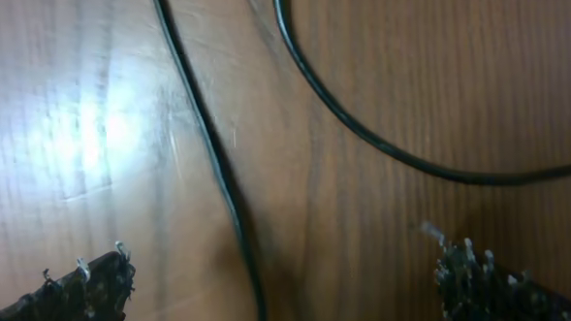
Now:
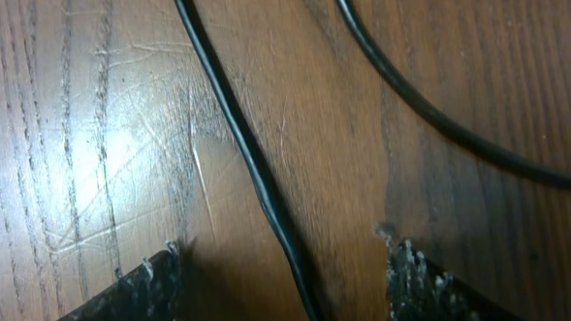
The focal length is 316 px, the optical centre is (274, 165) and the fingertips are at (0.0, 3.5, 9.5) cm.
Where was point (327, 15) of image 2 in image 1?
[273, 36]
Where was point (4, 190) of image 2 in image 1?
[31, 154]
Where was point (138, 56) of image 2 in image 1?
[131, 60]
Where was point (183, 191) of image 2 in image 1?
[161, 161]
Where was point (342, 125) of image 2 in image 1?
[280, 121]
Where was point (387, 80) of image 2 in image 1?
[314, 89]
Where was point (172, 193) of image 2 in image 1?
[153, 163]
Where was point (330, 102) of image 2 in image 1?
[271, 103]
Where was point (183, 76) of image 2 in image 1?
[164, 77]
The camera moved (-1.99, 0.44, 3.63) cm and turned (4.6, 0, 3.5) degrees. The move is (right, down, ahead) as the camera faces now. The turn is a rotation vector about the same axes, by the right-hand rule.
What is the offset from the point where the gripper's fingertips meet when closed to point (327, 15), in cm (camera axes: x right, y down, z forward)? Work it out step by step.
In image 1: (273, 36)
Lens distortion: small
With the camera's turn undone = (273, 36) rotated by (-4.6, 0, -3.5) degrees = (266, 65)
Parallax in x = 266 - 327 = -61 px
Pixels from centre = 266 - 274 = -8 px
Depth = (focal length × move right - pixels from centre × move ahead) / parallax = (316 × (-1.99) - (-8) × 3.63) / (-61) = (-628.84 - (-29.04)) / (-61) = -599.8 / (-61) = 9.8 cm
Right of the camera = (x - centre x) × depth / focal length = (327 - 274) × 9.8 / 316 = 1.6 cm
Down from the camera = (y - centre y) × depth / focal length = (15 - 165) × 9.8 / 316 = -4.7 cm
Offset = (right, down, depth) - fingertips = (1.6, -4.7, 9.8) - (0.0, 3.5, 9.5) = (1.6, -8.2, 0.3) cm
Between the fingers? no
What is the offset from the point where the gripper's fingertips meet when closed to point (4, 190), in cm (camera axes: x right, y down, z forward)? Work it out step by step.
In image 1: (31, 154)
Lens distortion: small
With the camera's turn undone = (31, 154) rotated by (-4.6, 0, -3.5) degrees = (31, 194)
Parallax in x = 31 - 4 = 27 px
Pixels from centre = 31 - 274 = -243 px
Depth = (focal length × move right - pixels from centre × move ahead) / parallax = (316 × (-1.99) - (-243) × 3.63) / 27 = (-628.84 - (-882.09)) / 27 = 253.25 / 27 = 9.4 cm
Right of the camera = (x - centre x) × depth / focal length = (4 - 274) × 9.4 / 316 = -8.0 cm
Down from the camera = (y - centre y) × depth / focal length = (190 - 165) × 9.4 / 316 = 0.7 cm
Offset = (right, down, depth) - fingertips = (-8.0, 0.7, 9.4) - (0.0, 3.5, 9.5) = (-8.0, -2.8, -0.1) cm
Between the fingers? no
